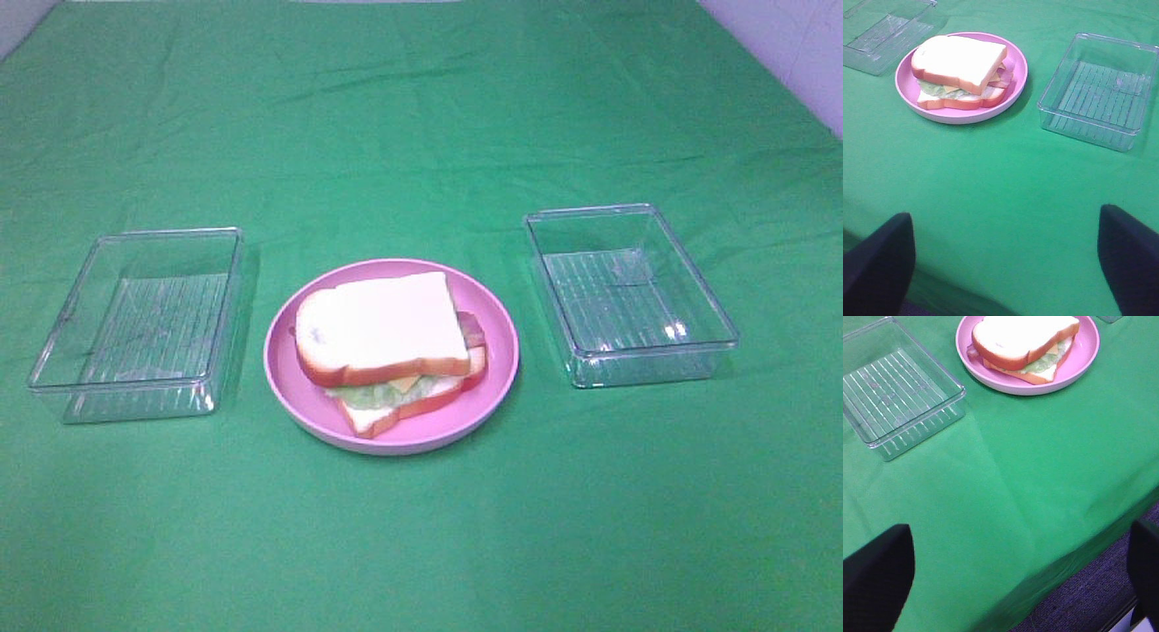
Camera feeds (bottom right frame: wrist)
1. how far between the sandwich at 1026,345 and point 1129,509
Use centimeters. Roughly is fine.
25 centimeters
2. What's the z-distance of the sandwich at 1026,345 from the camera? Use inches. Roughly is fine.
17 inches
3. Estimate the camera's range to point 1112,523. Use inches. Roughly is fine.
15 inches
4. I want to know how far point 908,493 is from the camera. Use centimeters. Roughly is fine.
39 centimeters
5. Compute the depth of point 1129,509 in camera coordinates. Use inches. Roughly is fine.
15 inches
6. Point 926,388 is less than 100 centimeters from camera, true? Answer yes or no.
Yes
